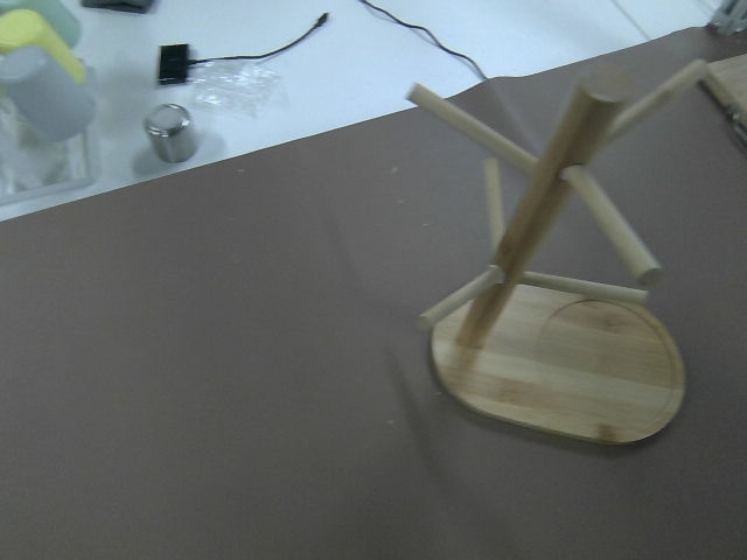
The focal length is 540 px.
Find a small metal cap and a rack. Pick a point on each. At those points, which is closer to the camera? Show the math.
Small metal cap: pixel (170, 130), depth ≈ 67.3 cm
Rack: pixel (531, 222), depth ≈ 31.6 cm
Depths: 31.6 < 67.3
Answer: rack
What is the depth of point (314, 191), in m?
0.566
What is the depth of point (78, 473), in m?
0.429
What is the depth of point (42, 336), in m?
0.484
